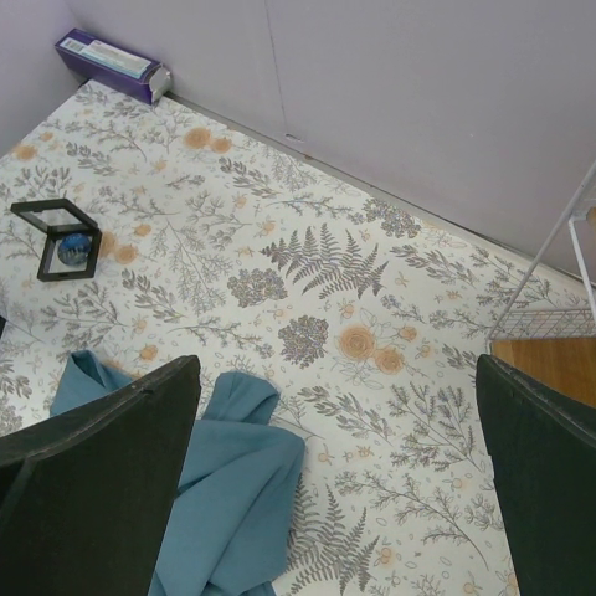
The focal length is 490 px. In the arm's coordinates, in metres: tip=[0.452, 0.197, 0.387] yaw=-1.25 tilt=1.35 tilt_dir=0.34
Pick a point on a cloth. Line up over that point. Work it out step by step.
Cloth: pixel (225, 539)
Going straight down, the gripper lands at: (367, 497)
Offset right in the picture ~ -0.120 m
Offset up in the picture ~ -0.040 m
Picture right, in the arm's axes = (cos(yaw), sin(yaw)) = (cos(-1.25), sin(-1.25)) = (0.315, -0.949)
Picture up, in the arm's axes = (-sin(yaw), cos(yaw)) = (0.949, 0.315)
Move = offset right * picture right + offset up * picture up = -0.120 * (0.315, -0.949) + (-0.040) * (0.949, 0.315) = (-0.076, 0.101) m
Target = tip + move = (0.452, 0.197) + (-0.076, 0.101) = (0.376, 0.298) m
Length of the move = sqrt((-0.076)**2 + 0.101**2) = 0.126 m
Lined up already (within 0.02 m)? 0.126 >= 0.02, so no
